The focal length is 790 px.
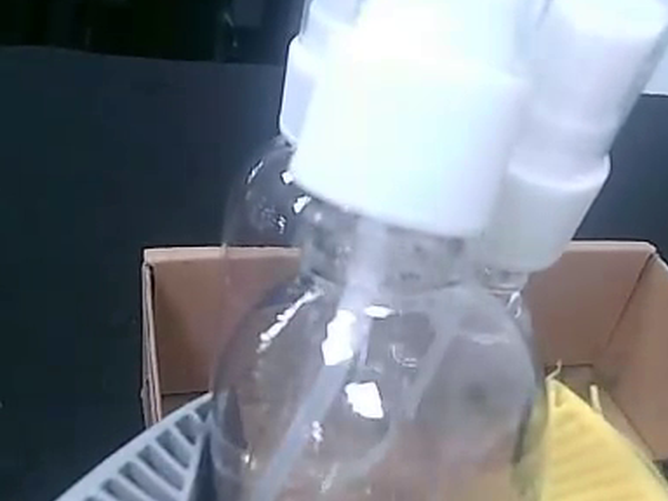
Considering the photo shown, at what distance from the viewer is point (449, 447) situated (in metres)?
0.092

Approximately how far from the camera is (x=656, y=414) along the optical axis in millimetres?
245

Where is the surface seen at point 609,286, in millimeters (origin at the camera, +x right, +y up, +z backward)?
(86, -11, -248)

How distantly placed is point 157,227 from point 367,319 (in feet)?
0.796

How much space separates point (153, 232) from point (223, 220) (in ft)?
0.099

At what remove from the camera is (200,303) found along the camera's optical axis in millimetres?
220

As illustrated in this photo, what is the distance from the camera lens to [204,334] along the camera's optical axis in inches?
8.92

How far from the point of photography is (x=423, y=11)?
0.075 metres

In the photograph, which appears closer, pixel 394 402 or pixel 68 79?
pixel 394 402

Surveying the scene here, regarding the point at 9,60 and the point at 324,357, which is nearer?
the point at 324,357

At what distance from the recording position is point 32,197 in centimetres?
32.2

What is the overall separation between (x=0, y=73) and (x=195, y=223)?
0.499 ft

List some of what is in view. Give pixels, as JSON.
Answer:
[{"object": "clear bottle", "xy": [364, 439]}]

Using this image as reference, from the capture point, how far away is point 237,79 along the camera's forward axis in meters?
0.439

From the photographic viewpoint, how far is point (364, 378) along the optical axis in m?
0.091

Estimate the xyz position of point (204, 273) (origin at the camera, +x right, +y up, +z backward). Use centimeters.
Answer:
(-3.5, -0.6, -21.5)

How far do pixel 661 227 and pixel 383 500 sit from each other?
1.081 ft

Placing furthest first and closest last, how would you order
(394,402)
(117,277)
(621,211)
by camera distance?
(621,211)
(117,277)
(394,402)
